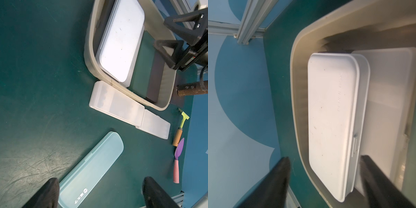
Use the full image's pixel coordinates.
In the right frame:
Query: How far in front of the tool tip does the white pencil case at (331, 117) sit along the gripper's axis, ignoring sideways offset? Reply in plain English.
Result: Depth-wise, along the approach, the white pencil case at (331, 117) lies in front of the fingers by 64 mm.
